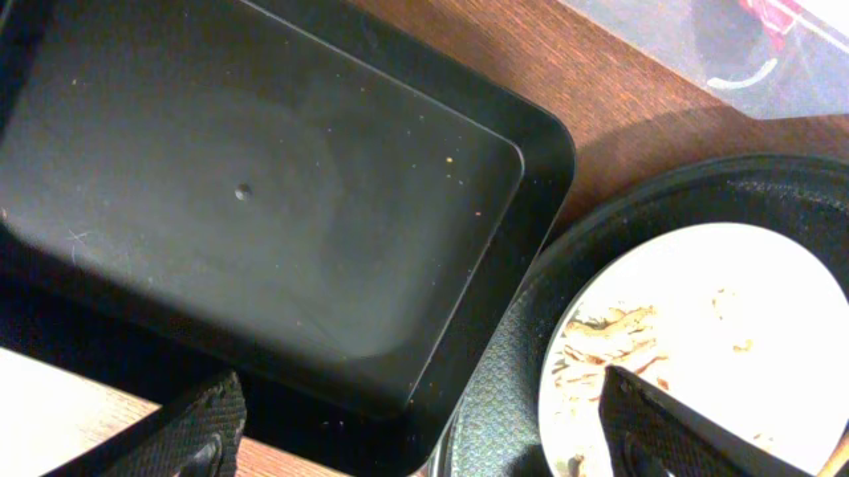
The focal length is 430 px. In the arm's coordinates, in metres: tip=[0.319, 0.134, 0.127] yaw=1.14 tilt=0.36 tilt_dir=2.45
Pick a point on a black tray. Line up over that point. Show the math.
Black tray: pixel (281, 196)
Where the gripper would land: (398, 275)
Offset right in the picture ≈ -0.060 m
Offset up in the picture ≈ 0.041 m
Picture right, in the arm's axes = (cos(yaw), sin(yaw)) = (cos(1.14), sin(1.14)) = (0.418, 0.909)
Picture up, in the arm's axes = (-sin(yaw), cos(yaw)) = (-0.909, 0.418)
Move = offset right × picture right + offset up × picture up = -0.060 × (0.418, 0.909) + 0.041 × (-0.909, 0.418) = (-0.062, -0.037) m
Target = tip + move = (0.319, 0.134) + (-0.062, -0.037) = (0.257, 0.097) m
Length of the move = √((-0.062)² + (-0.037)²) = 0.072 m
Lined up to begin with (within 0.02 m)? 0.072 ≥ 0.02, so no
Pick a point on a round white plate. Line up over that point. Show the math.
Round white plate: pixel (732, 297)
Where the gripper would land: (398, 275)
Offset right in the picture ≈ 0.191 m
Offset up in the picture ≈ -0.013 m
Picture right, in the arm's axes = (cos(yaw), sin(yaw)) = (cos(1.14), sin(1.14)) = (0.418, 0.909)
Picture up, in the arm's axes = (-sin(yaw), cos(yaw)) = (-0.909, 0.418)
Move = offset right × picture right + offset up × picture up = 0.191 × (0.418, 0.909) + (-0.013) × (-0.909, 0.418) = (0.092, 0.168) m
Target = tip + move = (0.319, 0.134) + (0.092, 0.168) = (0.411, 0.302) m
Length of the move = √(0.092² + 0.168²) = 0.192 m
Lined up to begin with (within 0.02 m)? 0.192 ≥ 0.02, so no
